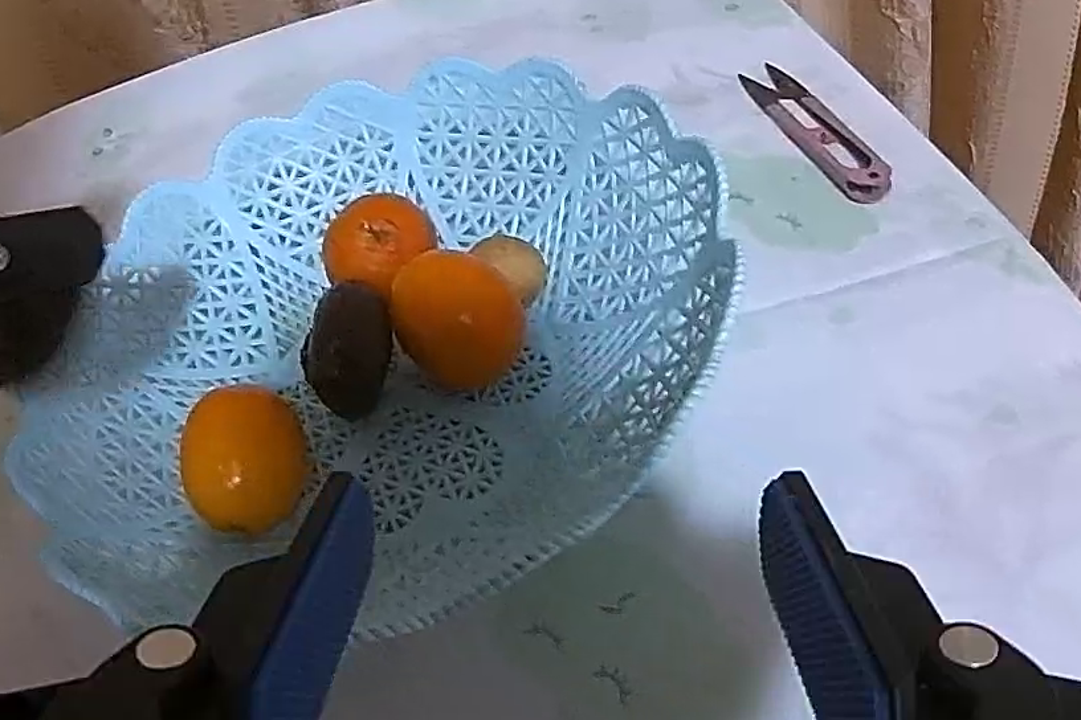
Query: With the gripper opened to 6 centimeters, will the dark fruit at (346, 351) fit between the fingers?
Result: yes
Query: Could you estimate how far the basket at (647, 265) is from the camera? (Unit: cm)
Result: That's 23.3 centimeters.
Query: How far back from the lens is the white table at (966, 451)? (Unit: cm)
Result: I'd say 19.4 centimeters.
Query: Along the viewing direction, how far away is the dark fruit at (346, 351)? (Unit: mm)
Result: About 224 millimeters.
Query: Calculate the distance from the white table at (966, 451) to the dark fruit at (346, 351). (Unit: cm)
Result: Straight line: 17.2 centimeters.
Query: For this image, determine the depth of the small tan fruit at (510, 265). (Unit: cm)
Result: Looks like 24.5 centimeters.
